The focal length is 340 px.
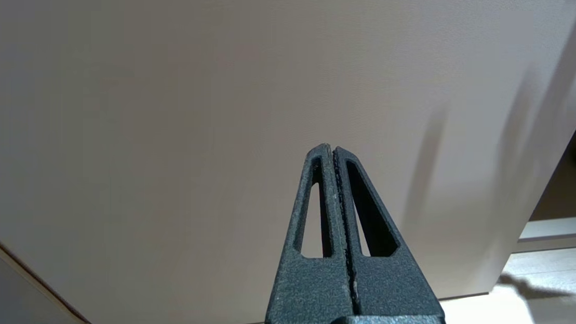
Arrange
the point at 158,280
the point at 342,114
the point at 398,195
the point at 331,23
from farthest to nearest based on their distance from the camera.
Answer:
the point at 158,280
the point at 398,195
the point at 342,114
the point at 331,23

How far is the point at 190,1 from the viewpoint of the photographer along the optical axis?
1.204ft

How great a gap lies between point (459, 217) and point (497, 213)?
2.77 inches

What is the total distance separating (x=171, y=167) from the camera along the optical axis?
1.639ft

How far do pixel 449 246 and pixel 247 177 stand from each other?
416mm

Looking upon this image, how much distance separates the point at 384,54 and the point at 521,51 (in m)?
0.17

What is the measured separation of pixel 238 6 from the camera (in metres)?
0.37

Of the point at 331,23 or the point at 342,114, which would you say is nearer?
the point at 331,23

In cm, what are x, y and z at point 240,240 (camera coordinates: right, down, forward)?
(-8.5, 14.0, 60.3)

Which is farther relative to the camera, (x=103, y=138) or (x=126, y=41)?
(x=103, y=138)

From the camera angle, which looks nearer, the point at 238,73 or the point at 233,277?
the point at 238,73

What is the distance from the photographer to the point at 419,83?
0.43m

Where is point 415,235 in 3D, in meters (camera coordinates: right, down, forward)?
(0.234, 0.137, 0.616)

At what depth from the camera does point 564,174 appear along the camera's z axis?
37.33 inches

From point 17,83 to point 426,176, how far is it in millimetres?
564

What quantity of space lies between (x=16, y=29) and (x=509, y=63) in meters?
0.57

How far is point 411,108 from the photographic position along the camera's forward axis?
455 mm

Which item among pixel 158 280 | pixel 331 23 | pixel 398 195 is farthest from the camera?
pixel 158 280

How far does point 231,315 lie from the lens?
76.4 cm

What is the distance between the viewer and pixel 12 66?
0.40m

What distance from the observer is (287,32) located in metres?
0.39

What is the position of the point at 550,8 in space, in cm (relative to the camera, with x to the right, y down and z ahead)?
(30.2, -17.7, 38.1)

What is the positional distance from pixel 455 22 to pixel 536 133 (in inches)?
9.11
